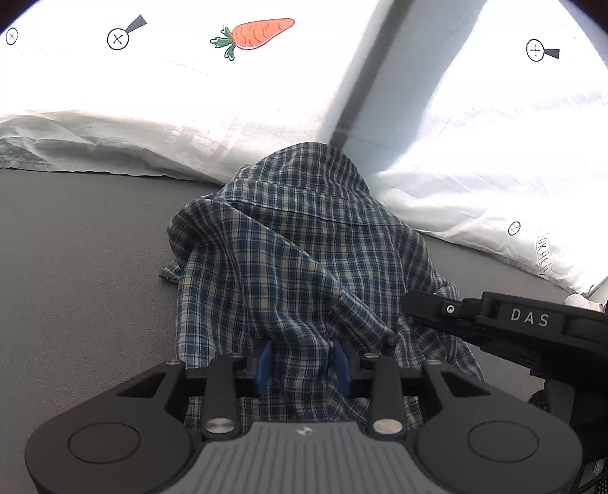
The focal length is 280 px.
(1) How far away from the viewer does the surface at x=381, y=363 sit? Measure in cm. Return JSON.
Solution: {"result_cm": 9.5}
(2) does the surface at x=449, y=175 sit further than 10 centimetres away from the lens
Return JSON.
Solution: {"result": true}
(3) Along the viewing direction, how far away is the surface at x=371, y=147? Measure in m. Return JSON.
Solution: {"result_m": 0.263}
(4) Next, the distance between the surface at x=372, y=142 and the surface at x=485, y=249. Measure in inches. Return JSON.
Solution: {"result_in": 10.1}
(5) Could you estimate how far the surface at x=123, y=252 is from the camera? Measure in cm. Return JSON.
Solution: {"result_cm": 19.6}
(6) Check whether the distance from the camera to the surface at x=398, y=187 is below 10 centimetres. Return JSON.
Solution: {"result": false}
